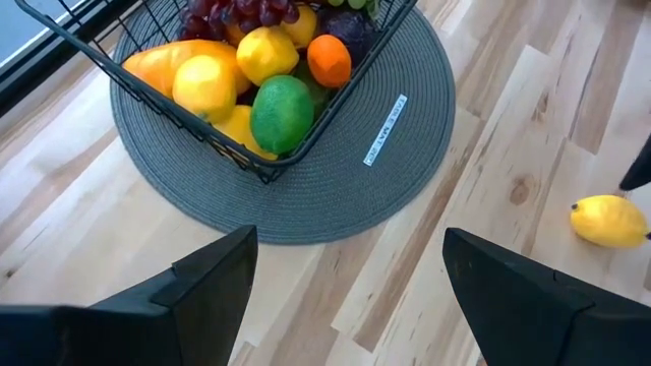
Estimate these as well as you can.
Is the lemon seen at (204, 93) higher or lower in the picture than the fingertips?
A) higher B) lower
A
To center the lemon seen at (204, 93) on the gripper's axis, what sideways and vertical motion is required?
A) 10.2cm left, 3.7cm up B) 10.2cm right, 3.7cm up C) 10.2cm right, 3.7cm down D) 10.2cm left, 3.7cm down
A
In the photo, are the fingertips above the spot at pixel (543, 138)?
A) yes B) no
B
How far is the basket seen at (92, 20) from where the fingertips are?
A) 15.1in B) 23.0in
A
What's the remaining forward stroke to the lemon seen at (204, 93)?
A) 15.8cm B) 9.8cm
A
